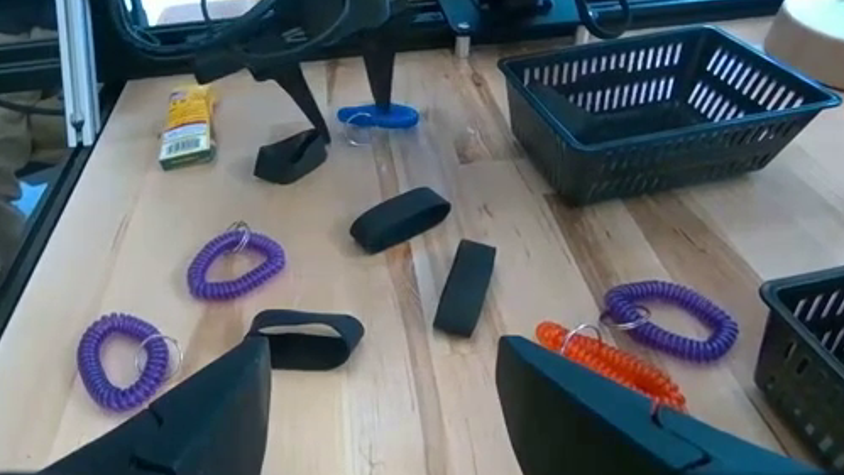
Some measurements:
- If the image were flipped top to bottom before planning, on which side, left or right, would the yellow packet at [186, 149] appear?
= left
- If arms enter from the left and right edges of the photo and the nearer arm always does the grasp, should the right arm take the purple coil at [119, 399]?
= no
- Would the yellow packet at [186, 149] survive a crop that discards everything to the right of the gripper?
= yes
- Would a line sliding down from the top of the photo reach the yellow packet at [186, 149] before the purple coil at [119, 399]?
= yes
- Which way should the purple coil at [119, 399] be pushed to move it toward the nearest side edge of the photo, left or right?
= left
